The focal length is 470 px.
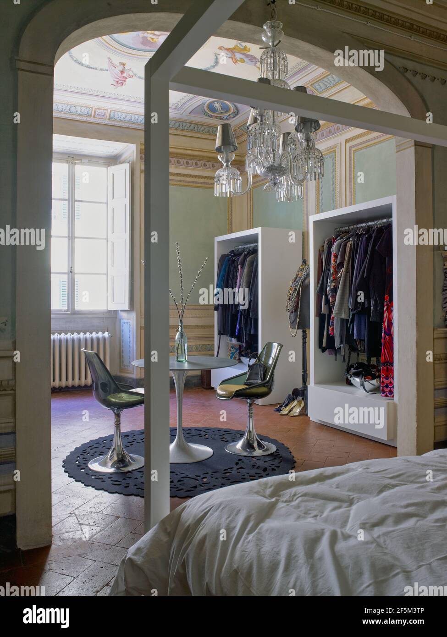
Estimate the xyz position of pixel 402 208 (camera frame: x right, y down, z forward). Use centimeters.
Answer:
(132, -81, 347)

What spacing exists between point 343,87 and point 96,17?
10.9 feet

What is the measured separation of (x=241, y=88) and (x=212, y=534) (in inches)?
60.3

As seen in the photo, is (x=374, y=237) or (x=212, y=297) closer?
(x=374, y=237)

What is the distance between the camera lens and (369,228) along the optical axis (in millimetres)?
4523

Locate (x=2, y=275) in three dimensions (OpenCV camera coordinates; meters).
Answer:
(-1.06, -0.21, 2.28)

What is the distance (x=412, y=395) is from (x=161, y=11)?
9.66 ft

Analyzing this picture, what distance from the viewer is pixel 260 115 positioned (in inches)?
126

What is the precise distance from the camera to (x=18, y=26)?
2.31 metres

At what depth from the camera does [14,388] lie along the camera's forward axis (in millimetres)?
2309

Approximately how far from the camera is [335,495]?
1475 mm

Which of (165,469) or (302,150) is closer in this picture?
(165,469)

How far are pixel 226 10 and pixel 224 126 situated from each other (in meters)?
2.51

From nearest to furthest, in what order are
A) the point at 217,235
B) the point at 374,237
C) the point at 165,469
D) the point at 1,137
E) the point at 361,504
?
the point at 361,504, the point at 165,469, the point at 1,137, the point at 374,237, the point at 217,235

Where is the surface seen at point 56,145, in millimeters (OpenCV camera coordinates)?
(-2272, -2356, 6441)

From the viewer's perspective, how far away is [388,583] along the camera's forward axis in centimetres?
104

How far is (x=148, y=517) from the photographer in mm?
1716

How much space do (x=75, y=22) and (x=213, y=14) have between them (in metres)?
1.60

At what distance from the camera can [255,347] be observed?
19.9ft

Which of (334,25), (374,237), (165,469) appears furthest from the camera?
(374,237)

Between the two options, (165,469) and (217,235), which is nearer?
(165,469)

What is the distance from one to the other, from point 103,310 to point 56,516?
14.3ft

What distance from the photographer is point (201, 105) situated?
5.95 m
